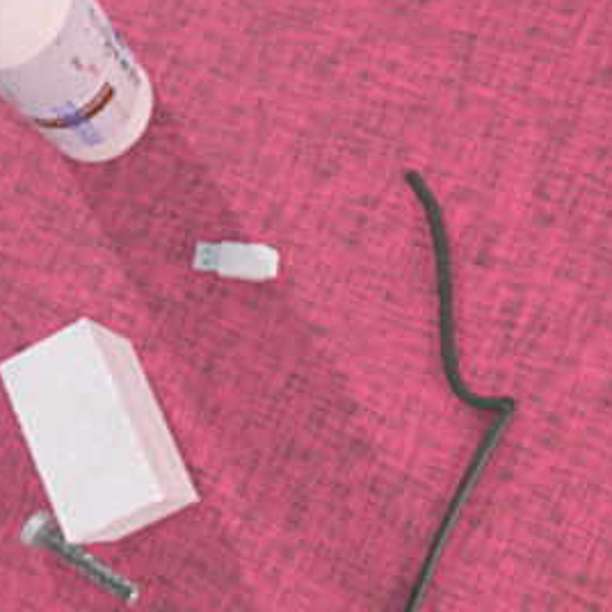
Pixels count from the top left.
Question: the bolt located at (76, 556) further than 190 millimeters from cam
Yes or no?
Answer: Yes.

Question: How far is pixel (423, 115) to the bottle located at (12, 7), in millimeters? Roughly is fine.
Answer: Approx. 176 millimeters.

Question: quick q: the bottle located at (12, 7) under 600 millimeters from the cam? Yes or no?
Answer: Yes.

